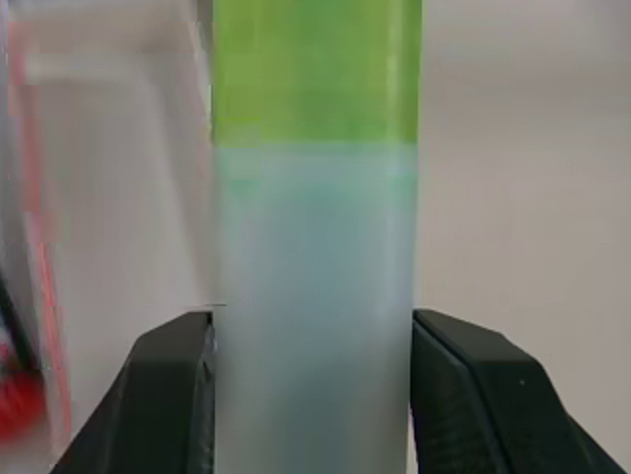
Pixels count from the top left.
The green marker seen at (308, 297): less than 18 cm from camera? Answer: yes
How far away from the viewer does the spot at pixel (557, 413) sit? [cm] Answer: About 7.2 cm.
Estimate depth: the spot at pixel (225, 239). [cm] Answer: Maybe 9.2 cm.
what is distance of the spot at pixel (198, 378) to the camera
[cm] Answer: Estimated at 7.3 cm.
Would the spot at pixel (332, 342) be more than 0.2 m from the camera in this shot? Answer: no
